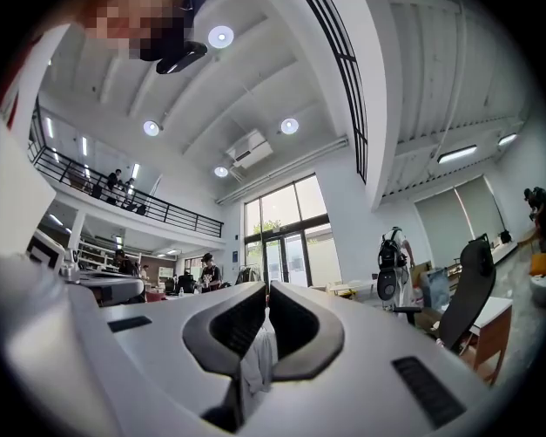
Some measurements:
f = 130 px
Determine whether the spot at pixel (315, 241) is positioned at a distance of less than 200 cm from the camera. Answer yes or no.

No.

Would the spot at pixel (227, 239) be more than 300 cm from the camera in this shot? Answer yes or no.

Yes.

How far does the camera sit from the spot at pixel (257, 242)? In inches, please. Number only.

209.2

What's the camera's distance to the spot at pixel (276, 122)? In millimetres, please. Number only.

4239

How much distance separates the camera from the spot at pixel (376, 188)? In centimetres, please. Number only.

223.1

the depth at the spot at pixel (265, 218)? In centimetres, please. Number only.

547.4

